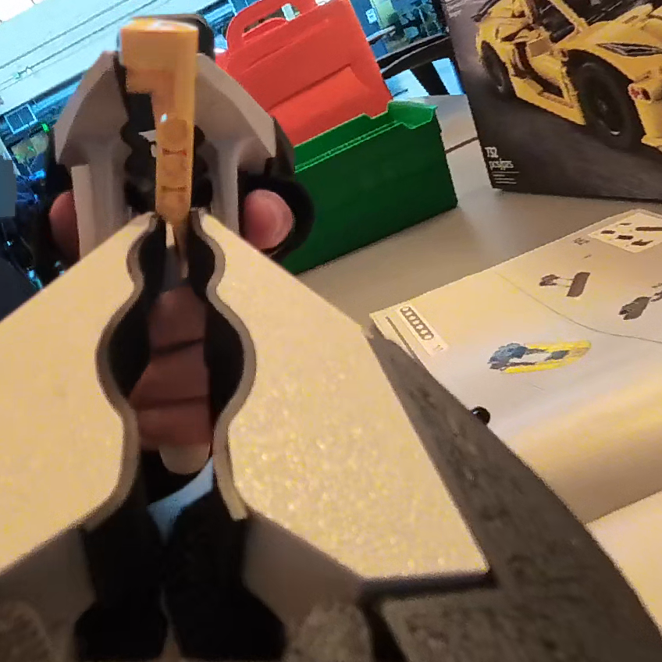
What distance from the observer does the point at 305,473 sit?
3.03 inches

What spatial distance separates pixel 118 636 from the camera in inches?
10.21

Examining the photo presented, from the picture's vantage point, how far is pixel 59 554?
63mm

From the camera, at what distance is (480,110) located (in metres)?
0.621

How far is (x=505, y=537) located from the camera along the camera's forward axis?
7.5 cm

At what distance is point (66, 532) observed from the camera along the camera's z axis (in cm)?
6.4
